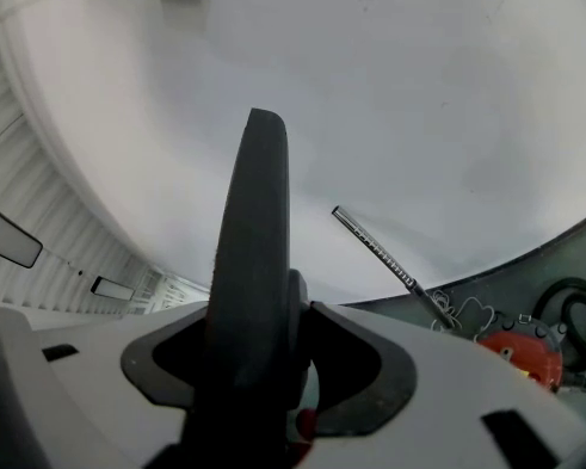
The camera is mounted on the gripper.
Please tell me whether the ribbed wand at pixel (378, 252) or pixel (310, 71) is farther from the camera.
ribbed wand at pixel (378, 252)
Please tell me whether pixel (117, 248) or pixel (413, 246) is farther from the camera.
pixel (117, 248)
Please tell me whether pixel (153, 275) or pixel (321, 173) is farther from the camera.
pixel (153, 275)
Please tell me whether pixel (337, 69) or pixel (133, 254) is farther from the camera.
pixel (133, 254)
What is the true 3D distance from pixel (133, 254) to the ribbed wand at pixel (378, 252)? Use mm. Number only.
3394
